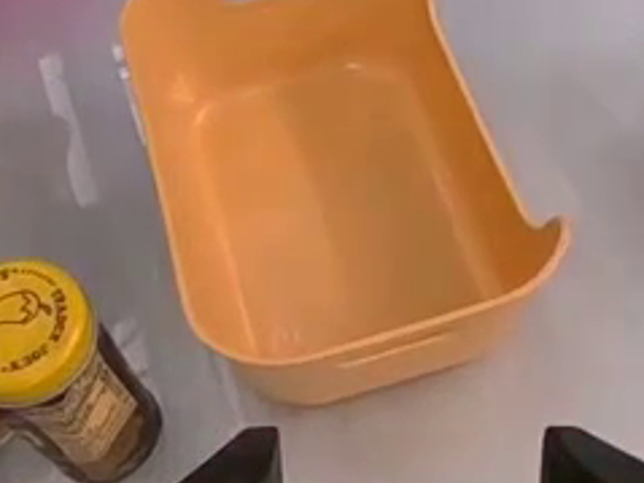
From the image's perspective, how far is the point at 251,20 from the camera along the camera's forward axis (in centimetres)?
43.3

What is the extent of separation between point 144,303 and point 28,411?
126 millimetres

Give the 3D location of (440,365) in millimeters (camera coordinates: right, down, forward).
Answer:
(49, 52, 359)

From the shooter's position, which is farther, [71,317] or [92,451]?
[92,451]

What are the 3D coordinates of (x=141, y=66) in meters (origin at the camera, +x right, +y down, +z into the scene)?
(-0.078, -0.075, 0.388)

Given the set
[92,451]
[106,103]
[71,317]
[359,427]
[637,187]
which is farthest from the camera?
[106,103]

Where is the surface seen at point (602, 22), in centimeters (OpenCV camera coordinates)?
(15.0, -11.6, 47.6)

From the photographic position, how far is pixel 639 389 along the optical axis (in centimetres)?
36.7

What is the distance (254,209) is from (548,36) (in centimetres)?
18.6

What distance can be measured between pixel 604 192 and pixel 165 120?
0.21 m

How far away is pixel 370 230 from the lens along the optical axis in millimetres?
414

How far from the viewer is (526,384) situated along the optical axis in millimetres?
373

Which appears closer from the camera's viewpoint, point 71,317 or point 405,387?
point 71,317

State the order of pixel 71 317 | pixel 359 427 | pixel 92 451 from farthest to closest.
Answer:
1. pixel 359 427
2. pixel 92 451
3. pixel 71 317

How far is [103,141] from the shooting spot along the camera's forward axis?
1.516 feet

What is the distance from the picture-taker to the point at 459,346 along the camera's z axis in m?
0.34

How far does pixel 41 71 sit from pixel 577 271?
30.5 centimetres

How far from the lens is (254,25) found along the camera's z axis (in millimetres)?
436

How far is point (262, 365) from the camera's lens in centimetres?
30.1

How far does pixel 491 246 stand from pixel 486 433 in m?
0.08

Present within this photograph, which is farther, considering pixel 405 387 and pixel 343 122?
pixel 343 122

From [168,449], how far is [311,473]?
0.06 metres

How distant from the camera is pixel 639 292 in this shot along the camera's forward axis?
1.282 ft
